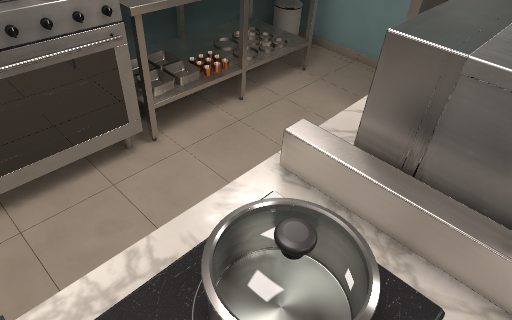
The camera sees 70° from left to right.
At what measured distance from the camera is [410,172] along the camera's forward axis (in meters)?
0.618

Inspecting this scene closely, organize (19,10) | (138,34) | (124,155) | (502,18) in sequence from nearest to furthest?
(502,18) → (19,10) → (138,34) → (124,155)

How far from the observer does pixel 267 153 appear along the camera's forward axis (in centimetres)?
217.5

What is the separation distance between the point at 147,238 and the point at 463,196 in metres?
0.502

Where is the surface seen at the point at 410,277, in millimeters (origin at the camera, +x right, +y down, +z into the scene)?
(234, 178, 552)

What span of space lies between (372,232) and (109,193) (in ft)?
5.110

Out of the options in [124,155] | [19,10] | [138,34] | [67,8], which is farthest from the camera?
[124,155]

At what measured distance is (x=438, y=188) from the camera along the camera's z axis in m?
0.597

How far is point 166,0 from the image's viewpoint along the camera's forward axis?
5.761ft

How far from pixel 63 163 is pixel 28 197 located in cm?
25.4

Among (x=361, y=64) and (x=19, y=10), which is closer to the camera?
(x=19, y=10)

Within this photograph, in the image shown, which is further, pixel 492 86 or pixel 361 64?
pixel 361 64

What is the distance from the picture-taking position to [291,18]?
10.562 feet

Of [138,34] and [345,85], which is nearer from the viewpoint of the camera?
[138,34]

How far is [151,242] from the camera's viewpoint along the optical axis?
0.573 metres

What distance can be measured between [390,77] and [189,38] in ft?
8.092

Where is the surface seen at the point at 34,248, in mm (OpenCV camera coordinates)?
(-960, 384, 1583)

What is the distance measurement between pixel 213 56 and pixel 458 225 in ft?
7.102

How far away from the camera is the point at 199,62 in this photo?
2.390 meters

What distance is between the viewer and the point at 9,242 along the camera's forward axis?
159.9cm

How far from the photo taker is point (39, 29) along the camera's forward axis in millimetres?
1428

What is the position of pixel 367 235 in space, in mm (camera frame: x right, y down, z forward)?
(186, 126, 609)

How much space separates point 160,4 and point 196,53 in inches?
33.51
